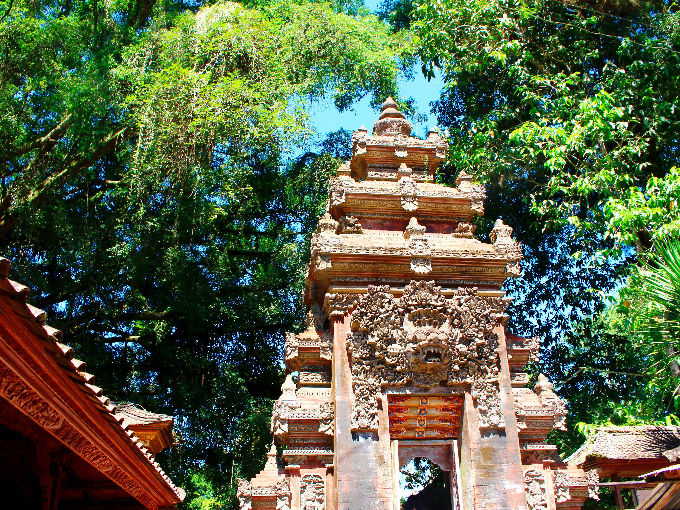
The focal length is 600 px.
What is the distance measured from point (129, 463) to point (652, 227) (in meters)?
9.74

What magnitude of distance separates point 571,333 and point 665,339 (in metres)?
9.33

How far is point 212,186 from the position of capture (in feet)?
48.1

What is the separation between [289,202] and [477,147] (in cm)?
580

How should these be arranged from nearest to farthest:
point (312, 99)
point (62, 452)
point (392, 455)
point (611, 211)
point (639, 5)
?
1. point (62, 452)
2. point (392, 455)
3. point (611, 211)
4. point (639, 5)
5. point (312, 99)

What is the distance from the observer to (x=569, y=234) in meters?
15.9

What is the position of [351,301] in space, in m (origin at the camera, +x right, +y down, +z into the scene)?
(0.17, 0.66, 8.58)

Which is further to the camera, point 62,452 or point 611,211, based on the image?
point 611,211

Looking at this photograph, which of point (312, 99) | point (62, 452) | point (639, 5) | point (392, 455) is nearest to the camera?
point (62, 452)

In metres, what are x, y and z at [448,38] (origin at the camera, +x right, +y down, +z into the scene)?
(2.65, -5.27, 14.49)

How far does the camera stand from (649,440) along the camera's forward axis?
925 cm

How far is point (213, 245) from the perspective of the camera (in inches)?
633

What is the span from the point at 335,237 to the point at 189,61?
8584 millimetres

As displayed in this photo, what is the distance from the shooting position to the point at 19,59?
14260 mm

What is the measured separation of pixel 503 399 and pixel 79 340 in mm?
11304

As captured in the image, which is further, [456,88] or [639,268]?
[456,88]

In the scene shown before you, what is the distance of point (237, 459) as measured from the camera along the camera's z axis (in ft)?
49.1

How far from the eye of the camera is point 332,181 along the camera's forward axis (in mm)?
9904

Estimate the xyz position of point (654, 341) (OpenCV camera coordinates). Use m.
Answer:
(4.02, 1.10, 7.56)

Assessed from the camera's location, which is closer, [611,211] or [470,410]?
[470,410]

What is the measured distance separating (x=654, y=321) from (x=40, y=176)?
1361cm

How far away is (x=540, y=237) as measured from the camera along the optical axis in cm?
1650

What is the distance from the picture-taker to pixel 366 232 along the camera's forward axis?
31.9ft
